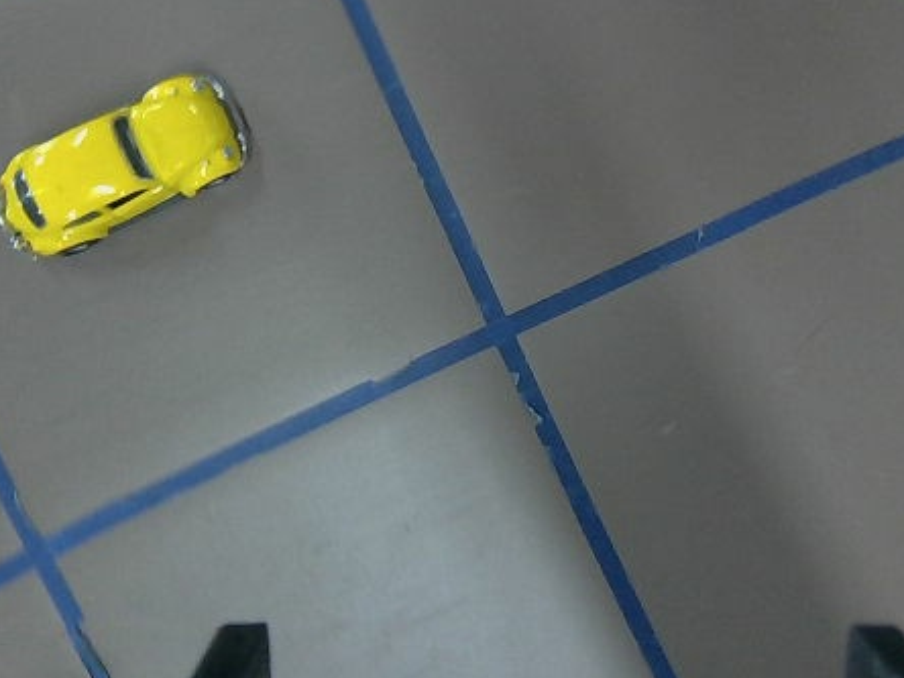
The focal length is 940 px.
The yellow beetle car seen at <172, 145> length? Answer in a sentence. The overall length of the yellow beetle car seen at <172, 145> works out to 0.114 m.
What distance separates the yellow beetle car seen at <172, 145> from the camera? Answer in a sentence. Seen from the camera, the yellow beetle car seen at <172, 145> lies at a depth of 0.396 m.
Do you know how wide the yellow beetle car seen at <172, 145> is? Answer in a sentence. The yellow beetle car seen at <172, 145> measures 0.042 m across.
